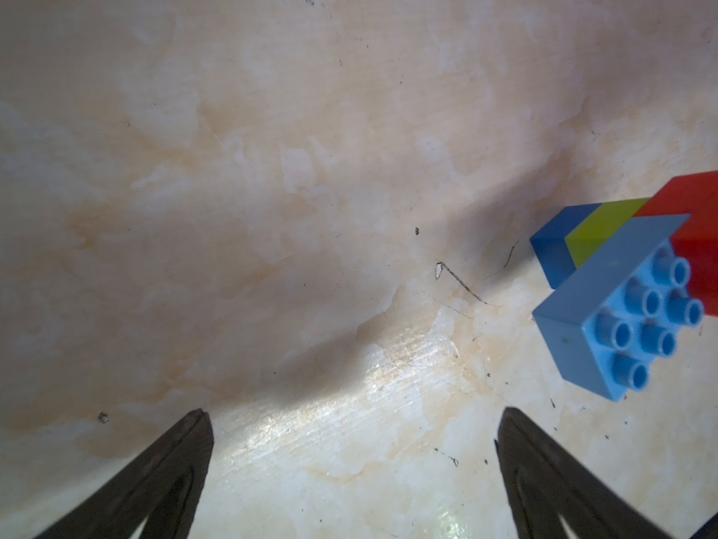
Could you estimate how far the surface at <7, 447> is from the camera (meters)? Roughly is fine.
The depth is 0.10 m.
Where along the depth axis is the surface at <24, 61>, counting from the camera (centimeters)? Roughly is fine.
It's about 9 cm away.
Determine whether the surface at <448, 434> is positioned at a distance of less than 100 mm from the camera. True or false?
False
